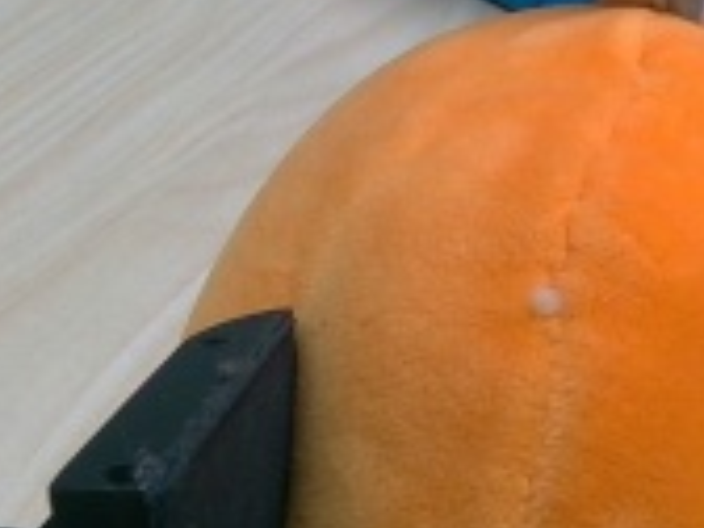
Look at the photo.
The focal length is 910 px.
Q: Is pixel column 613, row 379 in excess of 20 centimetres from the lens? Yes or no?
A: No
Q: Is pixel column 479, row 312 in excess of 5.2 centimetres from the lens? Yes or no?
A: Yes
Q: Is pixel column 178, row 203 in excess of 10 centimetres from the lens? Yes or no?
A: Yes
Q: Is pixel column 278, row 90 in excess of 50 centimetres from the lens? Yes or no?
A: No
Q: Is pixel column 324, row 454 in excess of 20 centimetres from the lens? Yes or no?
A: No
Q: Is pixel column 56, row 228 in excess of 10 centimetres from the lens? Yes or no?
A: Yes
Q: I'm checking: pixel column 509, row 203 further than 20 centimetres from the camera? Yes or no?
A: No
